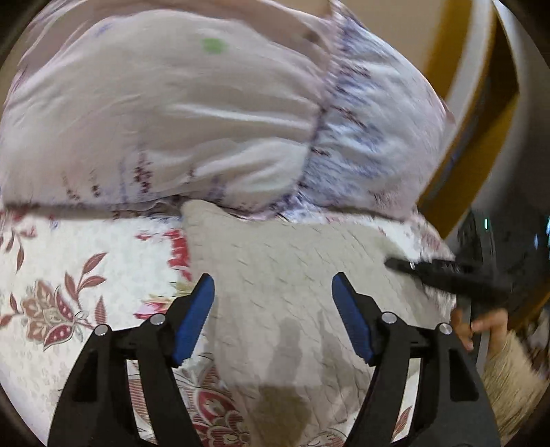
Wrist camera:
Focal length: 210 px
- Report the depth value at the spot at pixel (210, 102).
[A] 7.4 inches
[B] 4.1 inches
[C] 13.4 inches
- [A]
- Based on this photo, what's the distance between the spot at pixel (285, 253) and the spot at pixel (210, 102)?
[A] 3.6 inches
[B] 7.0 inches
[C] 13.7 inches
[D] 27.0 inches
- [B]
- Depth of the spot at pixel (322, 117) from the viewer?
[A] 5.6 inches
[B] 19.5 inches
[C] 8.5 inches
[D] 12.9 inches
- [D]
- What's the z-distance of the spot at pixel (240, 227) from the camera?
[A] 13.4 inches
[B] 4.0 inches
[C] 6.0 inches
[D] 9.0 inches
- [D]
- Is the spot at pixel (281, 297) farther from the camera than the spot at pixel (285, 253), or is it the other way around?
[A] the spot at pixel (281, 297)
[B] the spot at pixel (285, 253)
- [B]
- the depth at the spot at pixel (232, 247)?
[A] 3.9 inches
[B] 7.9 inches
- [B]
- What is the depth value of the spot at pixel (397, 76)?
[A] 11.2 inches
[B] 19.5 inches
- [A]
- Find the real distance, not the image one, between the spot at pixel (281, 297) and the spot at pixel (397, 76).
[A] 8.1 inches
[B] 17.3 inches
- [B]
